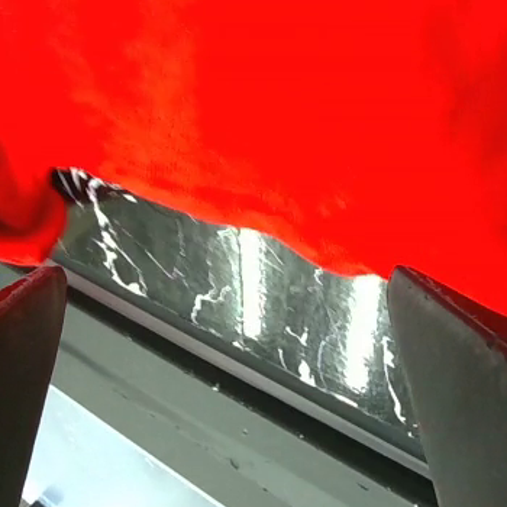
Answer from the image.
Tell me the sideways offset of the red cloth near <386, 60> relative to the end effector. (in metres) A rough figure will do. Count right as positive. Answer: 0.04
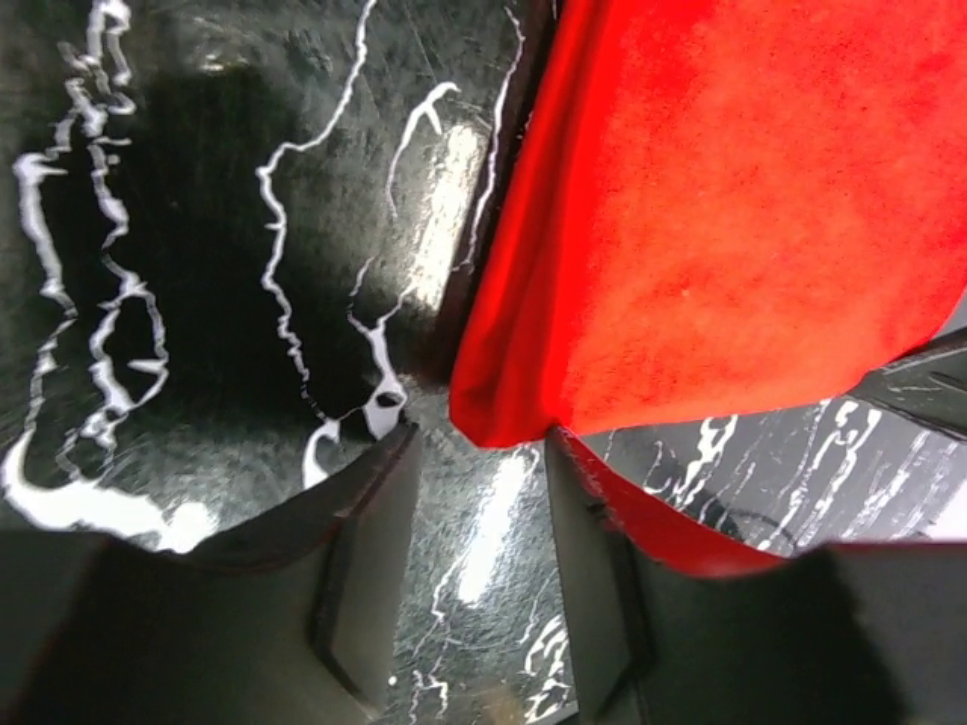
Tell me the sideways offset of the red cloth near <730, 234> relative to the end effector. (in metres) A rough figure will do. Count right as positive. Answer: 0.07
